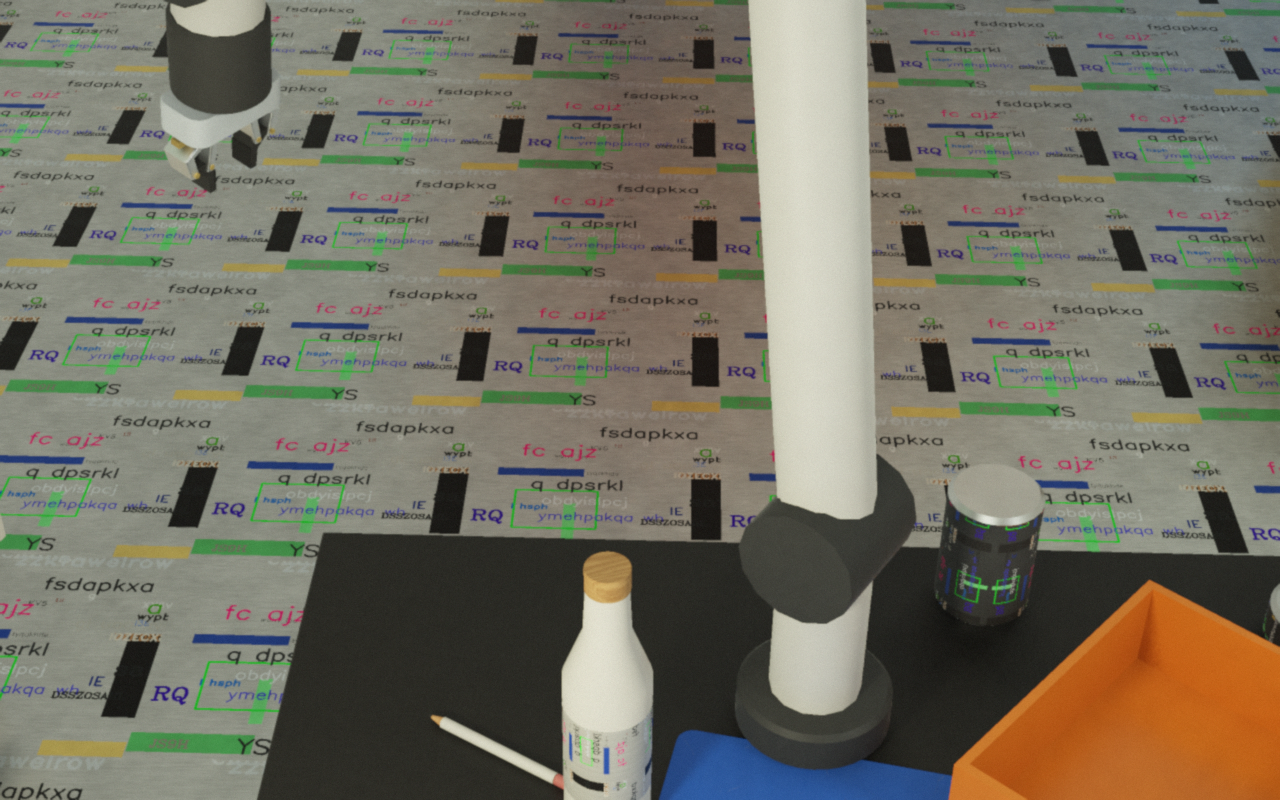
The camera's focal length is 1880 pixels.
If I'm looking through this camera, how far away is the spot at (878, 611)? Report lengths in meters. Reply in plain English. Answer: Its depth is about 1.49 m.
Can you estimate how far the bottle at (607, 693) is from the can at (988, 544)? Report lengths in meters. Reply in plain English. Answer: That's roughly 0.37 m.
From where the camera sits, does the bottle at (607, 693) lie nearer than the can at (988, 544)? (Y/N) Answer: Y.
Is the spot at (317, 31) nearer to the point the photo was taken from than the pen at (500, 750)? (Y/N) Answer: N.
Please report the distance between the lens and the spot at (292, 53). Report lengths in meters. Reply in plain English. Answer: Roughly 3.64 m.
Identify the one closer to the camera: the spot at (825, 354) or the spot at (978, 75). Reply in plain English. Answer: The spot at (825, 354).
